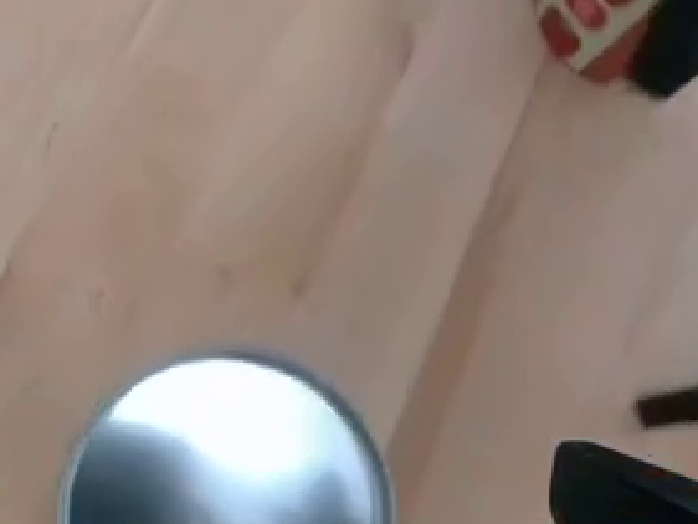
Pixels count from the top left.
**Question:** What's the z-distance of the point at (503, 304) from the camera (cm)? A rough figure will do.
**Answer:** 29 centimeters.

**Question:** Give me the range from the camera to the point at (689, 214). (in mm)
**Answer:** 325 millimeters.

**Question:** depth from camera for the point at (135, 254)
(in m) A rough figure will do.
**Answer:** 0.26 meters.

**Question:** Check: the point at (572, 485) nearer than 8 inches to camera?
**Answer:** Yes.

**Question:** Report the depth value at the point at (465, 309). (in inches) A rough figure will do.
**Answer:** 11 inches.

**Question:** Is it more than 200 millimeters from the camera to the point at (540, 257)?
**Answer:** Yes.

